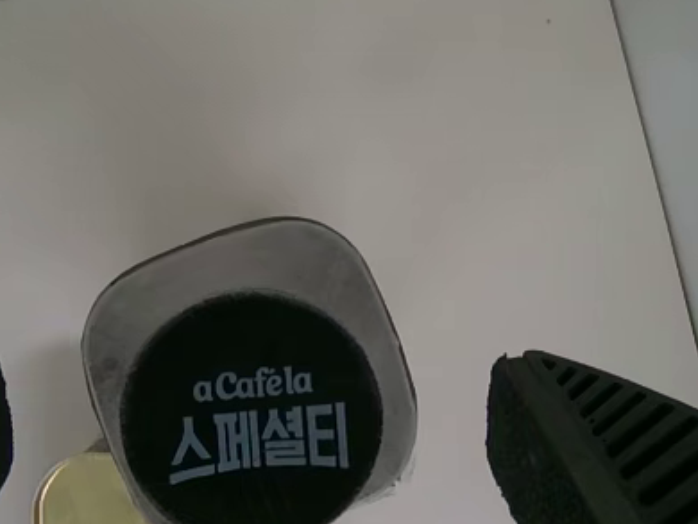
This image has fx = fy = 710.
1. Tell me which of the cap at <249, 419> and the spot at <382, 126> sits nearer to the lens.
The cap at <249, 419>
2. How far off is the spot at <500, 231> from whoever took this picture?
279 mm
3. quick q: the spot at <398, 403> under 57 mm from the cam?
No
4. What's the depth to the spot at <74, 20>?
261 mm
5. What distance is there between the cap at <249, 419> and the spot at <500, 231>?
196 mm
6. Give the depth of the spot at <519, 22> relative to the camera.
285 mm
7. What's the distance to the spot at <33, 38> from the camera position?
259 mm
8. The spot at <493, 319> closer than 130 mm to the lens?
No
